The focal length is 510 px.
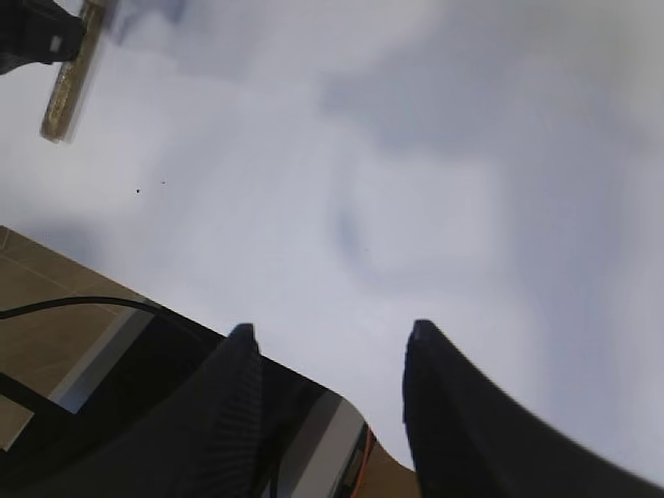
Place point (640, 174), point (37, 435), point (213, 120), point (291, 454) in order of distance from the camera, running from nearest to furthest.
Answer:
point (640, 174)
point (213, 120)
point (37, 435)
point (291, 454)

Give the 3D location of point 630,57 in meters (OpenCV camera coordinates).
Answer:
(0.172, -0.100, 0.299)

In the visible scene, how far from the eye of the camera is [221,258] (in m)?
0.354

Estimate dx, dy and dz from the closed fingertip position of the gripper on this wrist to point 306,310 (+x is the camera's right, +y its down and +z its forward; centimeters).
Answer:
(-1.8, 3.0, 22.7)

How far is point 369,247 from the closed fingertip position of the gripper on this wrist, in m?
0.217

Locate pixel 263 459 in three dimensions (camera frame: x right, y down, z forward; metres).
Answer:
(-0.094, 0.305, 0.681)

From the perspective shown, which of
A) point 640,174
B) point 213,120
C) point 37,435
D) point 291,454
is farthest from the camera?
point 291,454

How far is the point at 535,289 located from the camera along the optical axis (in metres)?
0.321

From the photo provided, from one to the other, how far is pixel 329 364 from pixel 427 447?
256 mm

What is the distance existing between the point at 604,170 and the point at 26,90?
391mm

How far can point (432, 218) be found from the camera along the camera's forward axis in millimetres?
328

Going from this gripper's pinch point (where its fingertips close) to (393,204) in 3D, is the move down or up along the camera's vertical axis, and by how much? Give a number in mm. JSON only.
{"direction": "up", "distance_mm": 42}

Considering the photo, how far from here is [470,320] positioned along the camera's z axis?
329 millimetres

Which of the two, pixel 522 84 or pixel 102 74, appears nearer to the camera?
pixel 522 84

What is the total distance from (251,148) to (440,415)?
0.278 m

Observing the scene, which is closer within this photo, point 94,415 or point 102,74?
point 102,74

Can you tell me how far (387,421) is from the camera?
0.346 metres

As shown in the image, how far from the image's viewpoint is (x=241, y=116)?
0.342 metres

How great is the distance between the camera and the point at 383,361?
0.342 meters

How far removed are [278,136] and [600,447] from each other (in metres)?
0.286

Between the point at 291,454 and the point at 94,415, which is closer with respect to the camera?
the point at 94,415

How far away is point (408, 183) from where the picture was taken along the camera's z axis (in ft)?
1.075

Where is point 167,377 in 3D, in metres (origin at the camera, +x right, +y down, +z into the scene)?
(-0.203, 0.179, 0.623)

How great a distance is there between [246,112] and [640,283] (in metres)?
0.270

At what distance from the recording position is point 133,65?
0.350 m

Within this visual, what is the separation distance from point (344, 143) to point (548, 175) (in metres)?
0.127

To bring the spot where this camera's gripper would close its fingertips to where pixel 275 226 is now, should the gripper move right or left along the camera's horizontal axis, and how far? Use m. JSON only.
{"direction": "left", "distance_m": 0.039}
